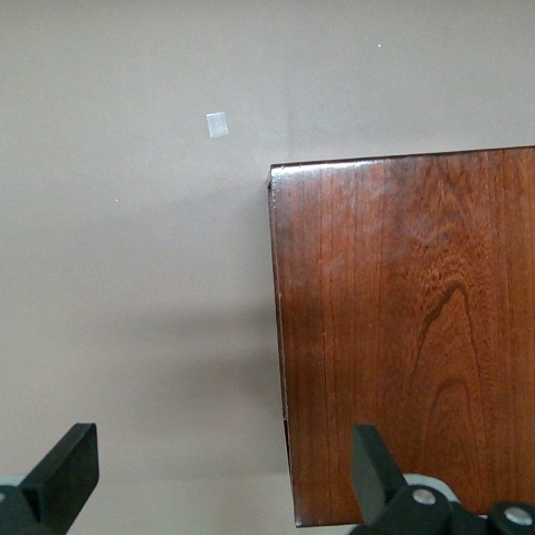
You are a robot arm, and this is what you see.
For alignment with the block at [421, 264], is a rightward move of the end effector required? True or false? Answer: true
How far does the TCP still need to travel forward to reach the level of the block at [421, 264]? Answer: 21.7 cm
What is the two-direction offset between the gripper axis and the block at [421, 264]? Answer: right 15.7 cm, up 5.0 cm
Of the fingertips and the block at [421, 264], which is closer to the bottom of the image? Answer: the fingertips
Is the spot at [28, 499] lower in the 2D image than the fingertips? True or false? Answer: true
